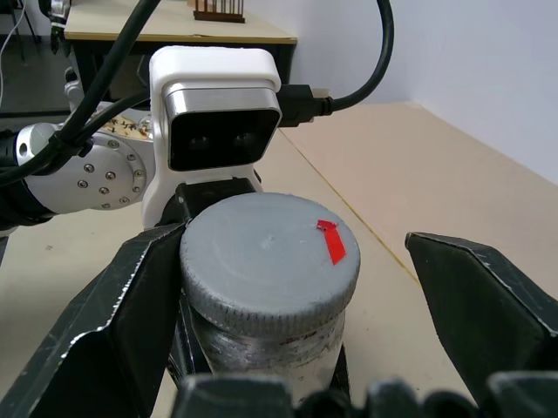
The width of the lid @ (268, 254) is 4.3 centimetres.
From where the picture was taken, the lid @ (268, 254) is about 8.5 centimetres away.
